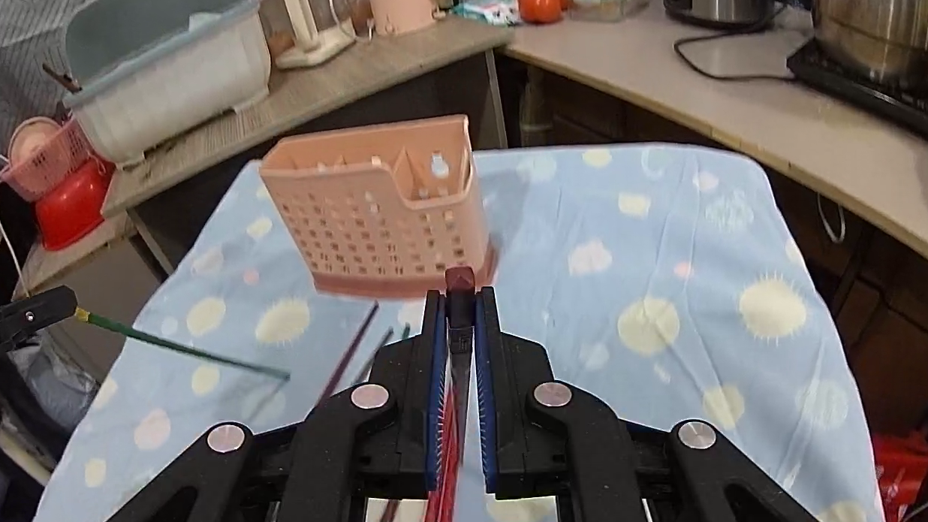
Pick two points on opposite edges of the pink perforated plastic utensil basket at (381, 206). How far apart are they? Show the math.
Actual size ≈ 16.2 cm
Edge pixels: (362, 128), (392, 297)
Size in the image = √((392 − 362)² + (297 − 128)²) = 172 px
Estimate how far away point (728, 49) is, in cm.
70.0
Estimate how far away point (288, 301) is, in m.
0.456
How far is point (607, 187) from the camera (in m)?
0.481
